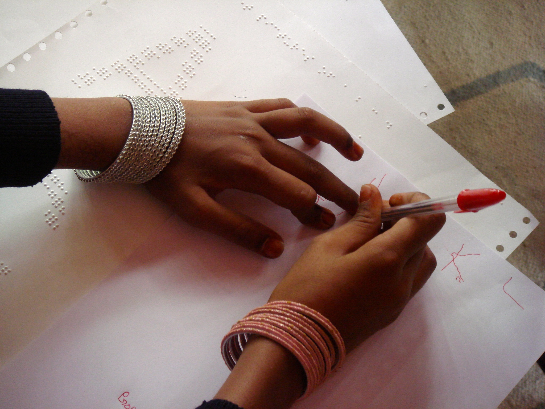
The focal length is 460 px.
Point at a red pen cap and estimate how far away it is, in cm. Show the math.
Location: (478, 199)
Opposite edges: (458, 203), (504, 193)
Span in the image = √((504 - 458)² + (203 - 193)²) = 47 px
True span ≈ 2.7 cm
Distance = focal length · true span / span in the image = 460 · 2.7 / 47 = 26.4 cm
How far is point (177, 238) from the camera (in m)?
0.360
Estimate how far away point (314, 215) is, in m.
0.356
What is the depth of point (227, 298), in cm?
35.1
